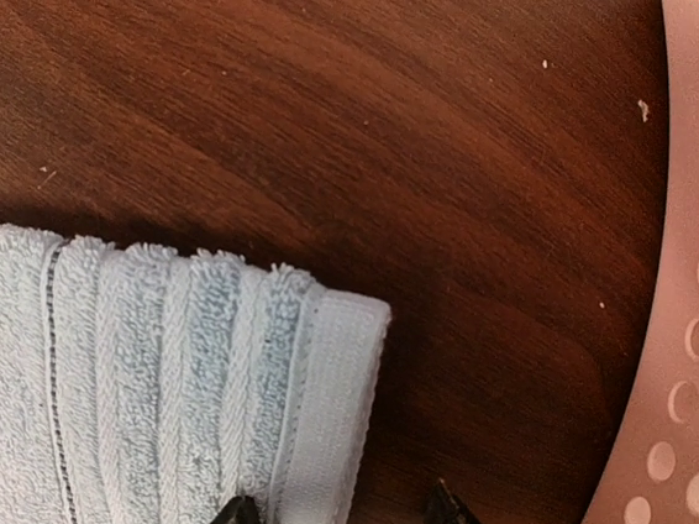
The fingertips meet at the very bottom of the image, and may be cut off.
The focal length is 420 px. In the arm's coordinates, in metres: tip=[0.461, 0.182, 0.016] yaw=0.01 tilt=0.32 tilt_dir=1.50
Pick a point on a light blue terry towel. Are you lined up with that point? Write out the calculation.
Light blue terry towel: at (126, 391)
Where the gripper would land: (343, 517)
Offset right in the image ≈ -0.047 m
Offset up in the image ≈ 0.034 m
Image right, in the arm's axes = (cos(yaw), sin(yaw)) = (cos(0.01), sin(0.01)) = (1.000, 0.010)
Image up, in the arm's axes = (-sin(yaw), cos(yaw)) = (-0.010, 1.000)
Move = offset right * image right + offset up * image up = -0.047 * (1.000, 0.010) + 0.034 * (-0.010, 1.000) = (-0.047, 0.034) m
Target = tip + move = (0.461, 0.182) + (-0.047, 0.034) = (0.414, 0.216) m
Length of the move = sqrt((-0.047)^2 + 0.034^2) = 0.058 m
Lined up (within 0.02 m)? 0.058 >= 0.02, so no
